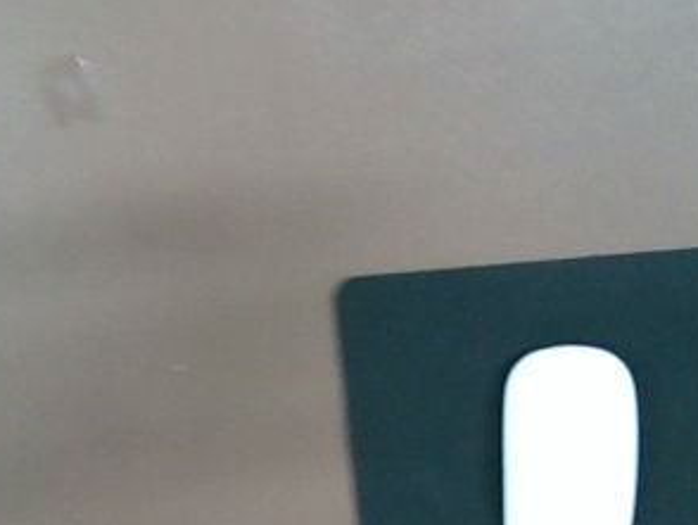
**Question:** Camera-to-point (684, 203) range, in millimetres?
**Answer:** 413 mm.

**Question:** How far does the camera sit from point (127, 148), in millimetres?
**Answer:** 421 mm.

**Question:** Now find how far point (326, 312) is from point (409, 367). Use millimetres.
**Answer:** 47 mm.

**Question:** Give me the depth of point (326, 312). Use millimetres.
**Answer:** 432 mm.

